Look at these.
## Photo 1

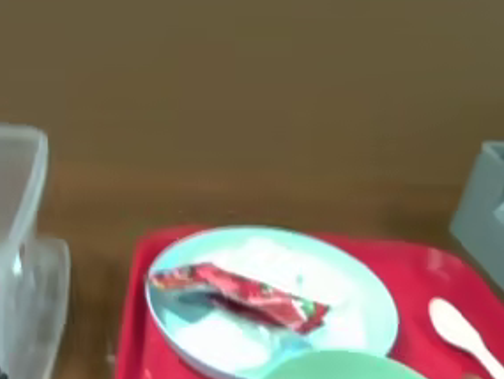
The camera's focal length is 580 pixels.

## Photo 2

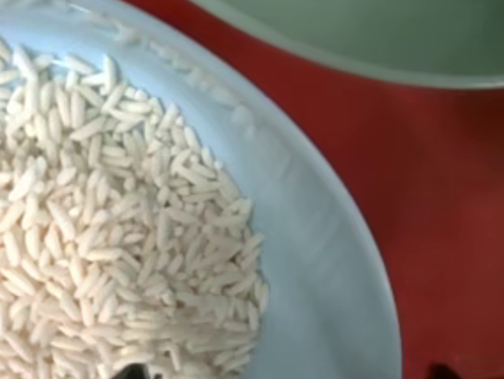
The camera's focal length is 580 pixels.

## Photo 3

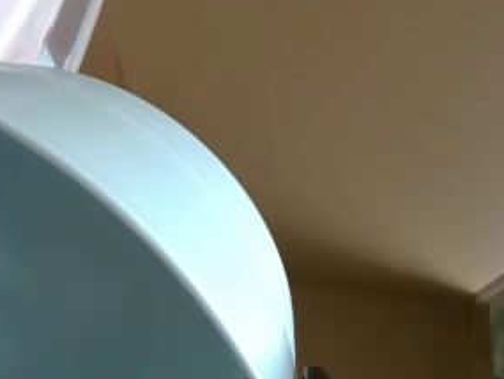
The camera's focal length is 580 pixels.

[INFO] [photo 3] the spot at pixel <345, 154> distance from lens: 835 millimeters
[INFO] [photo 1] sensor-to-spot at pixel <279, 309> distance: 364 millimeters
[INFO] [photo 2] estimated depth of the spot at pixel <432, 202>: 127 millimeters
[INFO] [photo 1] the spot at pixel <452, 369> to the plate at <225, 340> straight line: 164 millimeters
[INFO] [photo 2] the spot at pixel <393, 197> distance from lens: 125 millimeters
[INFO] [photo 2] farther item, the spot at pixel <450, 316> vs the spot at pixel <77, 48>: the spot at pixel <450, 316>
